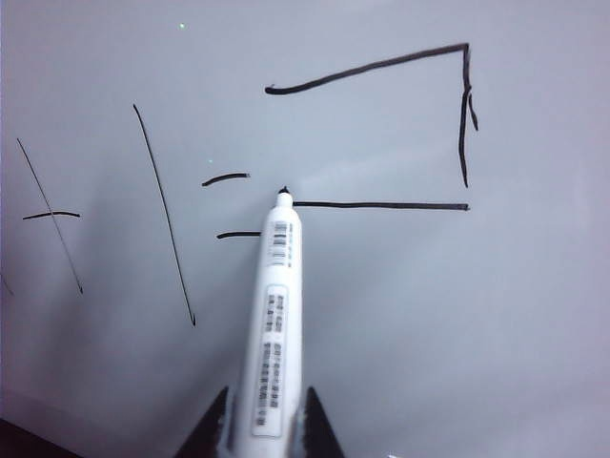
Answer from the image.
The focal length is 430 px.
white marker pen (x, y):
(272, 325)
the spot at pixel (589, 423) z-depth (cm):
16.3
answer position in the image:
(381, 204)
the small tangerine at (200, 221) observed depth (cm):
No small tangerine in this image.
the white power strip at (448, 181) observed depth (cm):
Not in frame.
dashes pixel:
(226, 177)
